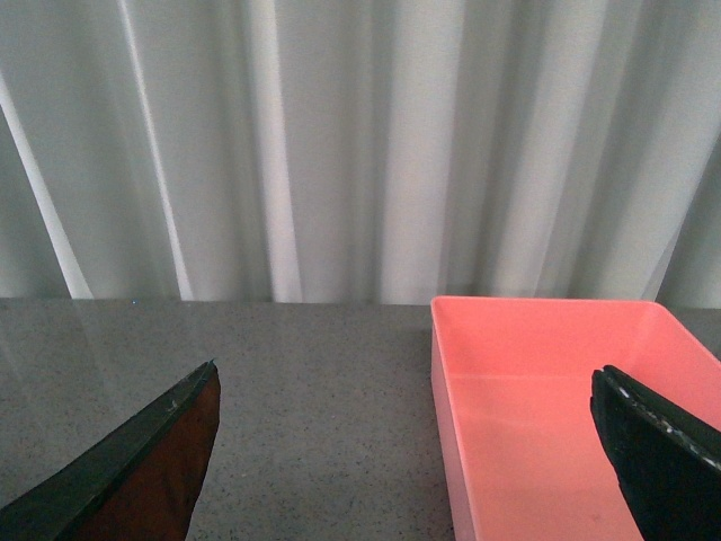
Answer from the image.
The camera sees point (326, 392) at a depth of 20 inches.
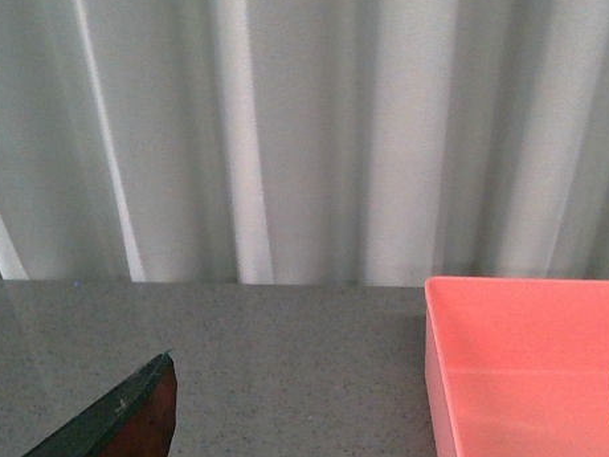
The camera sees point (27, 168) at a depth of 25 inches.
